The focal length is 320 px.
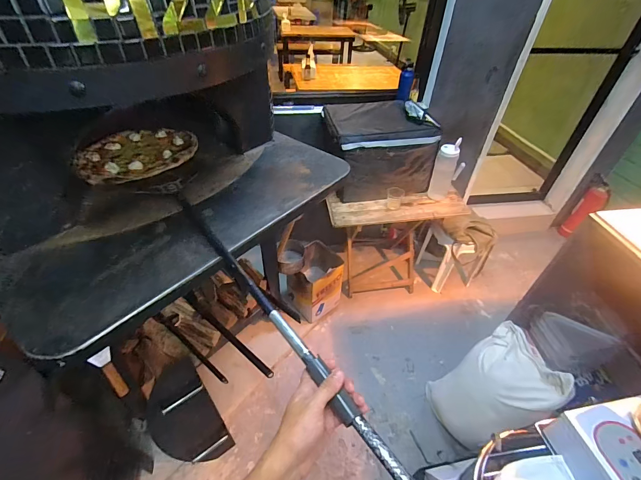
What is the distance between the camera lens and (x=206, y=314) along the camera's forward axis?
1413mm

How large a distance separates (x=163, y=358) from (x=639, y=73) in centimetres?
290.0

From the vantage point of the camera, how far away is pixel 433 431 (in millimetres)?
1434

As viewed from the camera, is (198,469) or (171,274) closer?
(171,274)

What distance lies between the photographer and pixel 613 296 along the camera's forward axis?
1152 mm

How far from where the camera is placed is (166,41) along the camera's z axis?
1.533 ft

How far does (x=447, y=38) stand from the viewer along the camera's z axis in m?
1.587

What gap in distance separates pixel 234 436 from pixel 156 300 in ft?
3.728

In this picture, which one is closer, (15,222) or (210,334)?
(15,222)

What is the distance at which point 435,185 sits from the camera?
1.621 m

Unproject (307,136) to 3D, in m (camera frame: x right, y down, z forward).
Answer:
(-0.067, -0.544, 1.689)

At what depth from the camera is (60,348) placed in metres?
0.495

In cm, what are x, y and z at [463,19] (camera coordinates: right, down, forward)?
(67.8, -104.6, 152.2)

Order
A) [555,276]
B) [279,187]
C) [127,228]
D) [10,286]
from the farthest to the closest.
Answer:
[555,276], [279,187], [127,228], [10,286]

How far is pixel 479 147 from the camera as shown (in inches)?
76.02

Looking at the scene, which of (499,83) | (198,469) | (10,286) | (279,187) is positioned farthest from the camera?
(499,83)

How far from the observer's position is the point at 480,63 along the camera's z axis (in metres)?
1.631

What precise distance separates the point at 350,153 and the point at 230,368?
1261 mm

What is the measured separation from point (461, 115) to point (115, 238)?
6.008ft

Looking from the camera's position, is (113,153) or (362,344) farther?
(362,344)

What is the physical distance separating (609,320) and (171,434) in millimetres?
1734

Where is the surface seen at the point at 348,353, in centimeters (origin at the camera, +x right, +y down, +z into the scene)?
(14.8, 60.3, 170.8)

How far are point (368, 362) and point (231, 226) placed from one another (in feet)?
4.144
